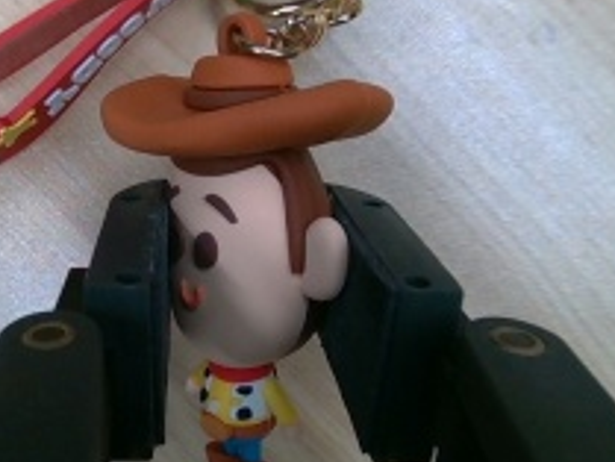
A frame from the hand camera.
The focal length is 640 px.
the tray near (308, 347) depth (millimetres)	Not in the image
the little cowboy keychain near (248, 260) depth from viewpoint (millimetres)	86
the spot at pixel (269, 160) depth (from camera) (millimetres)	87
